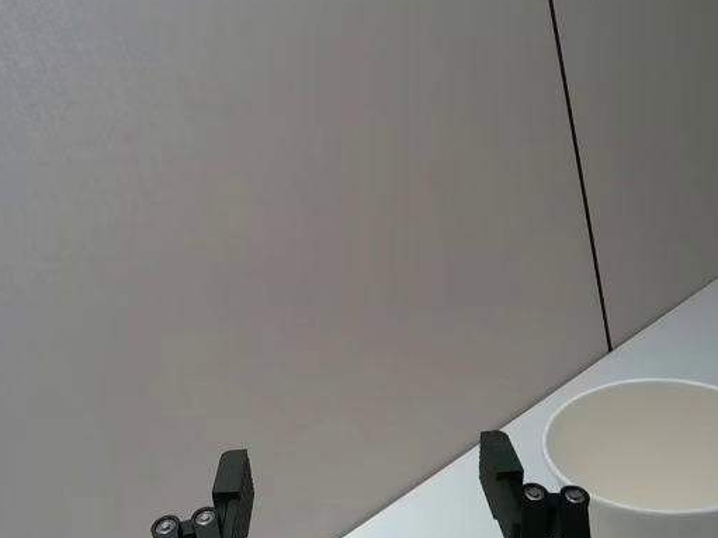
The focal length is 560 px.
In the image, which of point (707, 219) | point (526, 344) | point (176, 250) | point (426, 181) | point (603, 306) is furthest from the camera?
point (707, 219)

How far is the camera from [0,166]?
0.257 metres

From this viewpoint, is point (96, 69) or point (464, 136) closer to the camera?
point (96, 69)

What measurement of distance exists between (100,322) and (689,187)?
0.522 metres

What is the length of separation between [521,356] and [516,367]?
10 mm

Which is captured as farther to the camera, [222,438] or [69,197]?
[222,438]

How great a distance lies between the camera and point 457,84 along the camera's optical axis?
38.3cm

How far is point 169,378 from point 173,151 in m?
0.126

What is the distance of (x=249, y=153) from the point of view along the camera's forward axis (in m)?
0.317

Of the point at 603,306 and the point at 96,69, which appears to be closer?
the point at 96,69

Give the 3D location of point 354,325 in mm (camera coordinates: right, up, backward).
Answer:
(-3, -37, -365)

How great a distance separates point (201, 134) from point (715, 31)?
0.491m

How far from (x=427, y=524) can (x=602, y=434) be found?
0.157m

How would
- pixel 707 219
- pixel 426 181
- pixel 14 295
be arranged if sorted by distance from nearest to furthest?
1. pixel 14 295
2. pixel 426 181
3. pixel 707 219

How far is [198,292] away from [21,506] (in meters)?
0.142

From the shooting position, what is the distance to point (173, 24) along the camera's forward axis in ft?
0.946

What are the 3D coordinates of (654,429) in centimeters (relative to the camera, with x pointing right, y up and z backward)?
(13.8, -7.5, -26.1)

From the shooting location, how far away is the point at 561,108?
435 mm

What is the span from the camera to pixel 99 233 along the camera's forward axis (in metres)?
0.282

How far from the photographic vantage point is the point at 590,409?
10.35 inches

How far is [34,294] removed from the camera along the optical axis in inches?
10.64

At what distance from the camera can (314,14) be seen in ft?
1.069

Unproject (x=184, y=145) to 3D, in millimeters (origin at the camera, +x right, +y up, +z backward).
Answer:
(-95, 67, -299)
